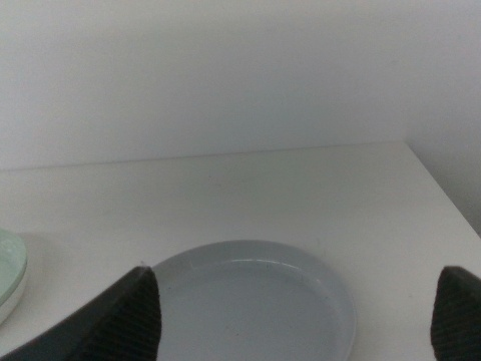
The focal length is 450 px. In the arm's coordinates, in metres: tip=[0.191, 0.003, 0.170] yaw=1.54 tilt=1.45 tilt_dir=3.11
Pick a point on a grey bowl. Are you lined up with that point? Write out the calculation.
Grey bowl: at (243, 301)
Where the gripper would land if it went straight down: below the picture
Error right in the picture ≈ -0.036 m
Error up in the picture ≈ 0.194 m
Picture right, in the arm's axes = (cos(yaw), sin(yaw)) = (cos(1.54), sin(1.54)) = (0.031, 1.000)
Picture up, in the arm's axes = (-sin(yaw), cos(yaw)) = (-1.000, 0.031)
Move = error right · picture right + error up · picture up = -0.036 · (0.031, 1.000) + 0.194 · (-1.000, 0.031) = (-0.195, -0.030) m
Target = tip + move = (0.191, 0.003) + (-0.195, -0.030) = (-0.004, -0.027) m
Distance to move = √((-0.195)² + (-0.030)²) = 0.197 m
Lined up (within 0.02 m)? 0.197 ≥ 0.02, so no
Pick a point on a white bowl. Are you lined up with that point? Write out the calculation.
White bowl: at (11, 301)
Where the gripper would land if it went straight down: below the picture
Error right in the picture ≈ -0.229 m
Error up in the picture ≈ 0.200 m
Picture right, in the arm's axes = (cos(yaw), sin(yaw)) = (cos(1.54), sin(1.54)) = (0.031, 1.000)
Picture up, in the arm's axes = (-sin(yaw), cos(yaw)) = (-1.000, 0.031)
Move = error right · picture right + error up · picture up = -0.229 · (0.031, 1.000) + 0.200 · (-1.000, 0.031) = (-0.207, -0.223) m
Target = tip + move = (0.191, 0.003) + (-0.207, -0.223) = (-0.016, -0.220) m
Distance to move = √((-0.207)² + (-0.223)²) = 0.304 m
Lined up (within 0.02 m)? 0.304 ≥ 0.02, so no
